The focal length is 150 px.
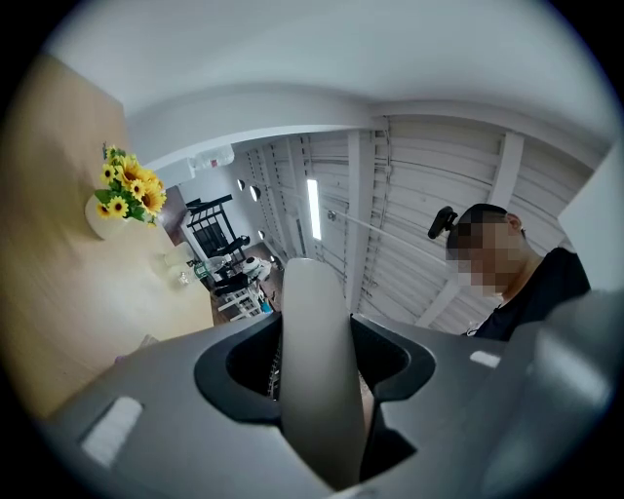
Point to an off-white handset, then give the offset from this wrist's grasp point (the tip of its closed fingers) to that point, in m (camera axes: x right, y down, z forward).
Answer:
(315, 369), offset (-0.007, 0.016, -0.042)

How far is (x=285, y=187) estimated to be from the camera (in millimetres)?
4450

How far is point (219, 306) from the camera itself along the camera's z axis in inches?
106.35

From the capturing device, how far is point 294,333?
0.264 ft

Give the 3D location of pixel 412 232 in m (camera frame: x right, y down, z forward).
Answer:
(1.385, -0.182, 1.822)

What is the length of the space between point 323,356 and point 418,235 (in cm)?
222.4

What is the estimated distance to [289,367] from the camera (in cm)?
6.6

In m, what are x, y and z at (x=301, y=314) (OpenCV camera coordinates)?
(-0.008, 0.044, 0.089)

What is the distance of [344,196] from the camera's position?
8.615 feet

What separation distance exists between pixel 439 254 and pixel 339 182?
6.511ft

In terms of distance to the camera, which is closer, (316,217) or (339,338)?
(339,338)

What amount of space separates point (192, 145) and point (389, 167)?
2.07 m

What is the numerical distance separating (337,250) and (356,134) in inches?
103.27

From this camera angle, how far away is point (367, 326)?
2.86 inches

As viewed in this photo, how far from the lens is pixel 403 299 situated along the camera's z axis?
2415 mm

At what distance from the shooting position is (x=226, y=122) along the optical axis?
0.65 meters

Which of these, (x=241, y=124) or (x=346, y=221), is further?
(x=346, y=221)

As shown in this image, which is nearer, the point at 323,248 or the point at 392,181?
the point at 392,181
